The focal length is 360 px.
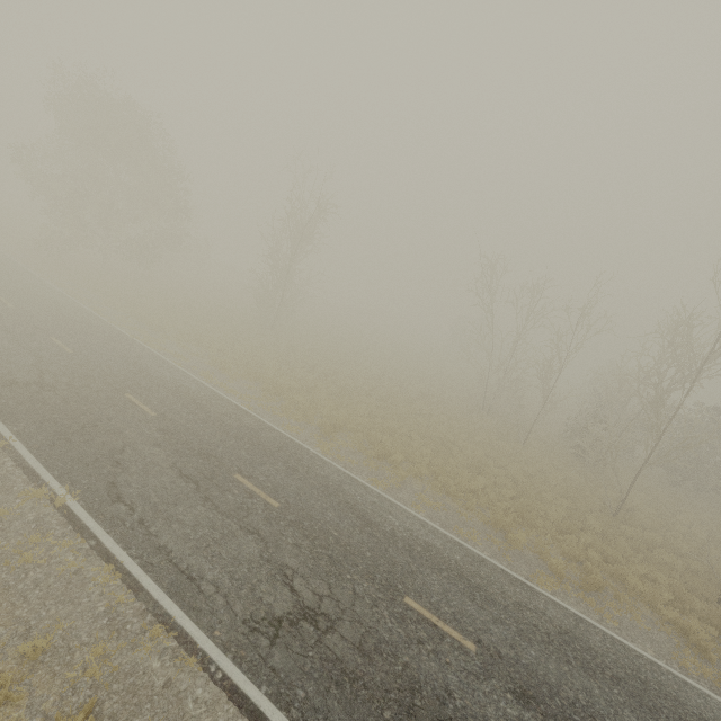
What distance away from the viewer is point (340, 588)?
8.39 meters

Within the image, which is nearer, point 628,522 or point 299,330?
point 628,522

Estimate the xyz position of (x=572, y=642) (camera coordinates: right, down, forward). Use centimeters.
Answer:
(538, 715, 913)

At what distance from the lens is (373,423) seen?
18844mm

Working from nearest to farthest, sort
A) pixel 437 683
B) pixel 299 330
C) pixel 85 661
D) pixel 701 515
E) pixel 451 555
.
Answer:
pixel 85 661
pixel 437 683
pixel 451 555
pixel 701 515
pixel 299 330

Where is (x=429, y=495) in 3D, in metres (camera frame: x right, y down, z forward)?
(2.70, 5.25, 14.07)

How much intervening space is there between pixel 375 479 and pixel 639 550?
11.5 m

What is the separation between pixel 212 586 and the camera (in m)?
7.52

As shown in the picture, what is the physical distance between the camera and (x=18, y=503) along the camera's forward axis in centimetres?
811

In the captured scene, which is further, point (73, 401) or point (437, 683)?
point (73, 401)

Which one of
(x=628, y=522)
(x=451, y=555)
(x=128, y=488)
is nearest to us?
(x=128, y=488)

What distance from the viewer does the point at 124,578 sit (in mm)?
7223

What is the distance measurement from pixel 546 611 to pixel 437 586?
3.31 metres

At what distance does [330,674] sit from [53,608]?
5.10 metres

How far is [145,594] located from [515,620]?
8.67 meters

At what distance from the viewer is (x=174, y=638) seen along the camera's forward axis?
257 inches

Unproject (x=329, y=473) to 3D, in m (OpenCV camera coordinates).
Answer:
(-1.10, 4.04, 12.85)

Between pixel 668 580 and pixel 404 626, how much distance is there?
39.1 ft

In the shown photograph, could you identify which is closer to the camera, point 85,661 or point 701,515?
point 85,661

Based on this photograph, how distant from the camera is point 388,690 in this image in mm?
6684

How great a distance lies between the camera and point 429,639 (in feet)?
25.9

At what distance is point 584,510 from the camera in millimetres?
16656

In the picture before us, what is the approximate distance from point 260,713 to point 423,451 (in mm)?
12457
